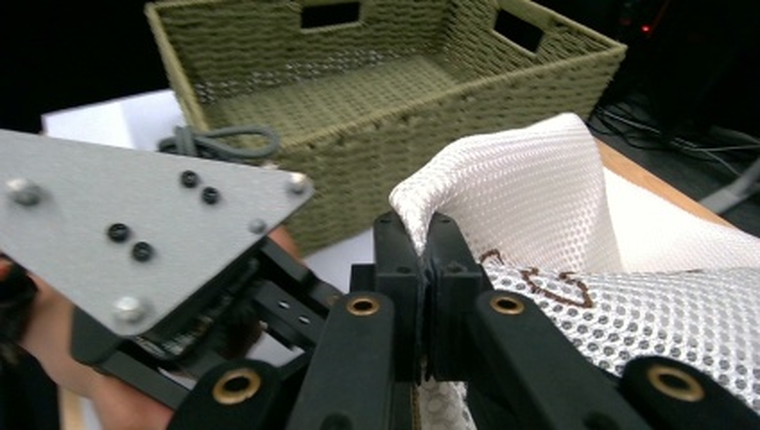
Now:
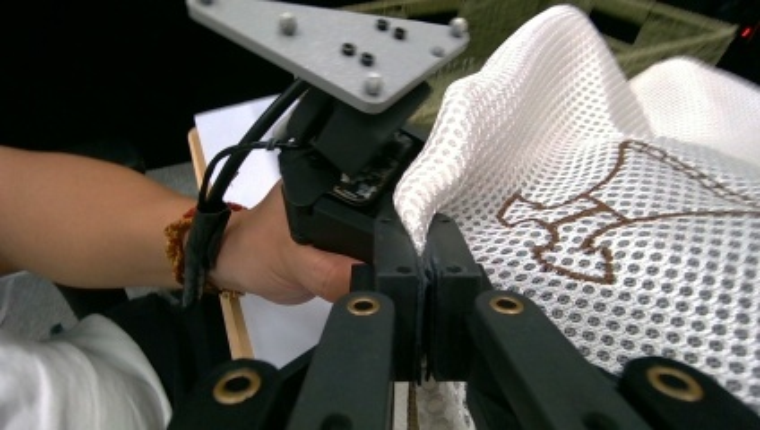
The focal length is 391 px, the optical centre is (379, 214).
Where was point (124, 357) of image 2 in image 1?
out of view
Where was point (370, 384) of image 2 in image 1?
on the gripper
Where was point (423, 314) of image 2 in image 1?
on the gripper
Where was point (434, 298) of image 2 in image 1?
on the gripper
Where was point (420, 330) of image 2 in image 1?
on the gripper
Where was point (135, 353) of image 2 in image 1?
out of view
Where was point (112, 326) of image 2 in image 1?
out of view
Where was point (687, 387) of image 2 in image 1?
on the gripper
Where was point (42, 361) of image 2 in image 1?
out of view
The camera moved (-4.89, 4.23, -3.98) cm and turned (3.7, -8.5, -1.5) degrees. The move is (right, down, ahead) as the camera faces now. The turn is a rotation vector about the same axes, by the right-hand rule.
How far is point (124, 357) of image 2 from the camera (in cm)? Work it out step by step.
Same point in image 1: out of view, so can't triangulate
Depth ≈ 32.9 cm
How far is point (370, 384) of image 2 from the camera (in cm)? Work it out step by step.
Same point in image 1: it moves with the camera, so can't triangulate
Depth ≈ 5.2 cm
